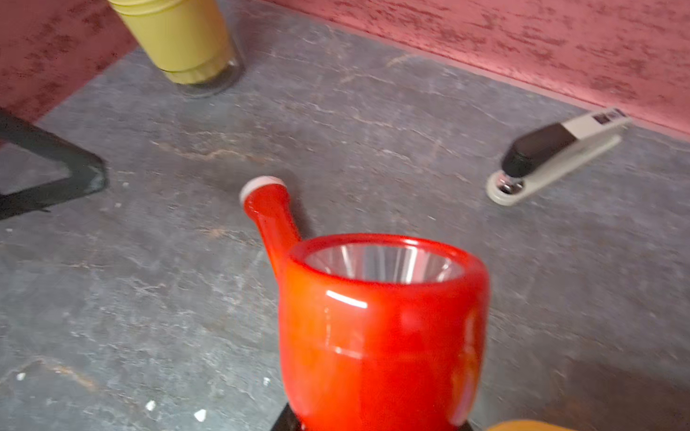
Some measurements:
Measured from the camera, the spot at (614, 222) is 0.289 meters away.
From the spot at (217, 142) to the spot at (239, 26) it is 0.247 meters.
The estimated distance from the spot at (293, 239) to the spot at (614, 222) is 0.308 meters.
Of the spot at (185, 193) and the spot at (659, 265), the one farther from the camera is the spot at (185, 193).
distance from the spot at (194, 397) to the spot at (185, 193) is roughly 0.218 meters
From the camera's viewpoint, the farther of the spot at (217, 142) and the spot at (239, 26) is the spot at (239, 26).
The depth of the spot at (194, 397) is 0.274 meters.
